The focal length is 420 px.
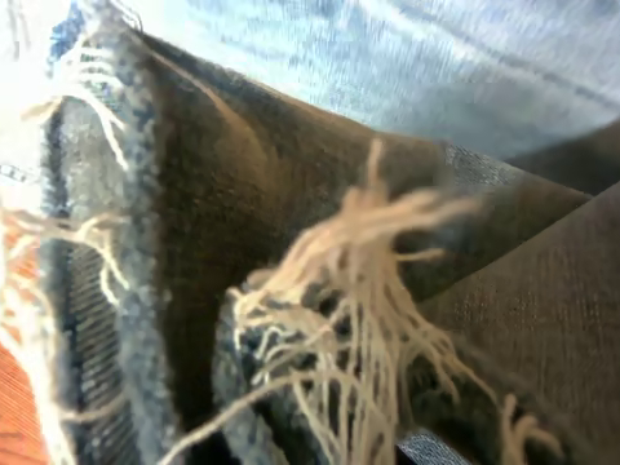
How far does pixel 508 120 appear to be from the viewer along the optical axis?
18.0 cm

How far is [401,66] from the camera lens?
189 millimetres

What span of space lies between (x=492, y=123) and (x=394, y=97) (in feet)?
0.141

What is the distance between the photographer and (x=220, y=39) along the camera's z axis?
0.212 metres

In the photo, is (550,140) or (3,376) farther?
(3,376)

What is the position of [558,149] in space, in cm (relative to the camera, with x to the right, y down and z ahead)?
(10.1, -3.4, 17.6)

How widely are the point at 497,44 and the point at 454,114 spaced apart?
0.032m

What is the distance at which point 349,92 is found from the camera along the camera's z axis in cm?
19.7

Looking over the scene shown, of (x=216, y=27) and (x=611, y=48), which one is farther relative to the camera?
(x=216, y=27)

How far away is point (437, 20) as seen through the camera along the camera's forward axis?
0.182 m

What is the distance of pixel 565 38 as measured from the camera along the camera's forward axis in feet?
0.556

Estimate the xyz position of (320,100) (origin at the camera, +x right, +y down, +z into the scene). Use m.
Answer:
(0.005, -0.063, 0.201)

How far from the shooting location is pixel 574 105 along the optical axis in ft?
0.565

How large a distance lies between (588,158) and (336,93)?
10.8cm

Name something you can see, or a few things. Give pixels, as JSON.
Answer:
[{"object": "jeans", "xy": [301, 194]}, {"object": "frayed hem", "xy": [355, 279]}]

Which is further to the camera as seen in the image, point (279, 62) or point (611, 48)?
point (279, 62)

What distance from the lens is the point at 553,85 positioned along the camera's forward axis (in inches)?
6.82
